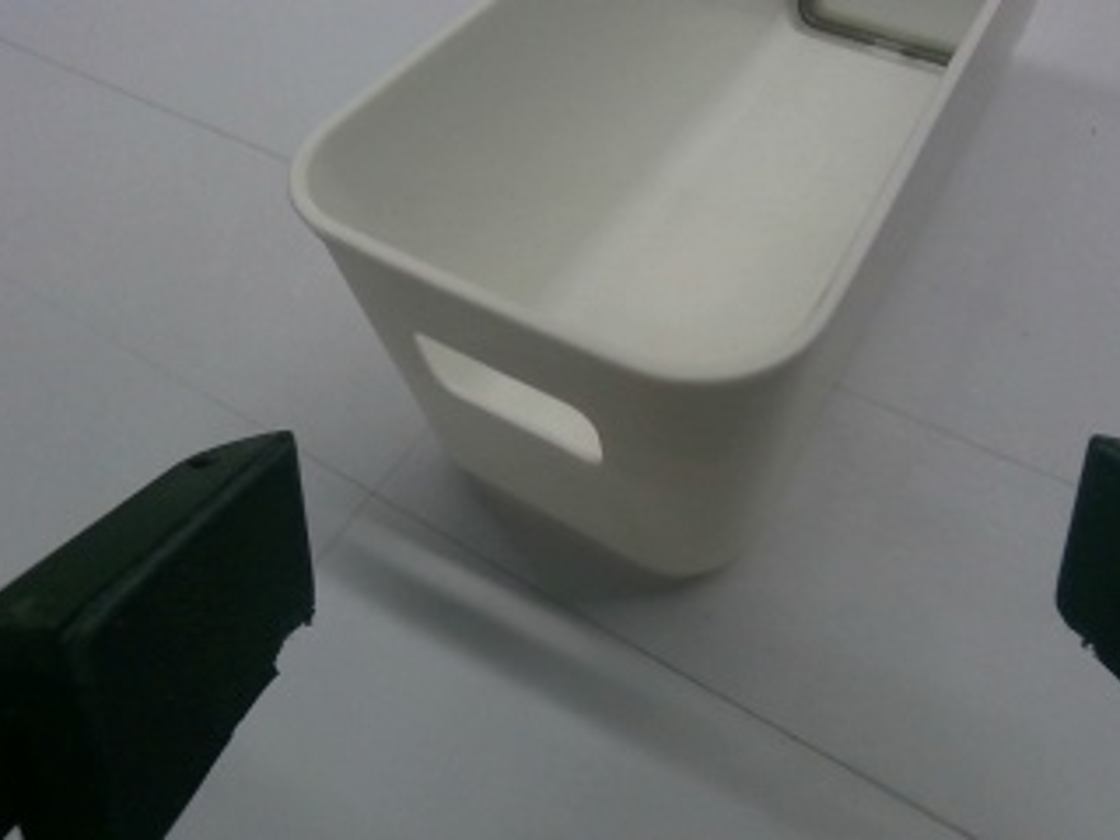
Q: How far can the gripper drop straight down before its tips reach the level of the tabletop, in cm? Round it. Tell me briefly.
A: The tool tip's height over the tabletop is 9 centimetres.
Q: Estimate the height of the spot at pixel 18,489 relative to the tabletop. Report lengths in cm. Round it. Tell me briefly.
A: The spot at pixel 18,489 is 0 centimetres above the tabletop.
